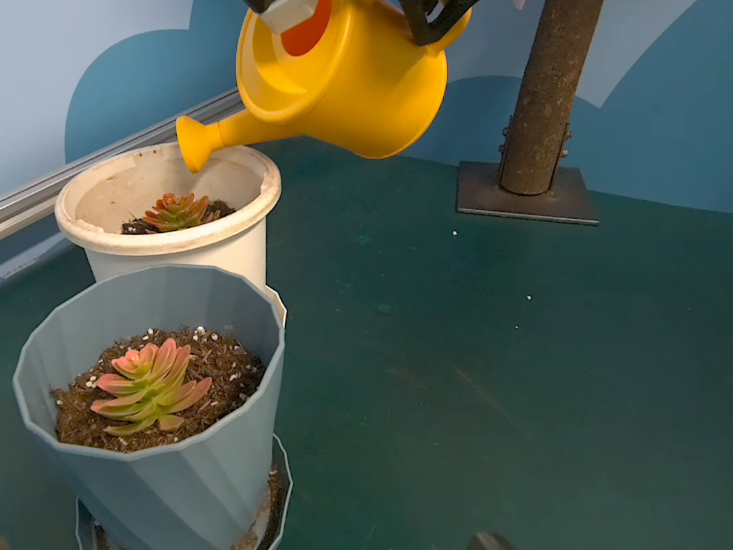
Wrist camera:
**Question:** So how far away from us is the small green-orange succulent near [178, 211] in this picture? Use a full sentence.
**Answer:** From where the picture was taken, the small green-orange succulent near [178, 211] is about 13.0 inches away.

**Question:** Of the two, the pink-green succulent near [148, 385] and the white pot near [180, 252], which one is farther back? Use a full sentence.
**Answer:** Of the pair the pink-green succulent near [148, 385] and the white pot near [180, 252], the one farther out is the white pot.

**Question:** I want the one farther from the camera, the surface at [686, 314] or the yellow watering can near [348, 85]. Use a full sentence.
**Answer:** Of the two, the surface at [686, 314] and the yellow watering can near [348, 85], the farther is the surface at [686, 314].

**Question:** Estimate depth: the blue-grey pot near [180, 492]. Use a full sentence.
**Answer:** The image puts the blue-grey pot near [180, 492] at a depth of 7.3 inches.

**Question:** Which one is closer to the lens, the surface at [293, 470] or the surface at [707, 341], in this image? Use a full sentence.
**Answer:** In the depth comparison of the surface at [293, 470] and the surface at [707, 341], the closer one is the surface at [293, 470].

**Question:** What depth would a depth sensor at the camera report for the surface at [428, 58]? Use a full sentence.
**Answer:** The camera sees the surface at [428, 58] at a depth of 12.5 inches.

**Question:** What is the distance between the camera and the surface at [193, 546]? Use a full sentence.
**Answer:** The camera depth at the surface at [193, 546] is 8.7 inches.

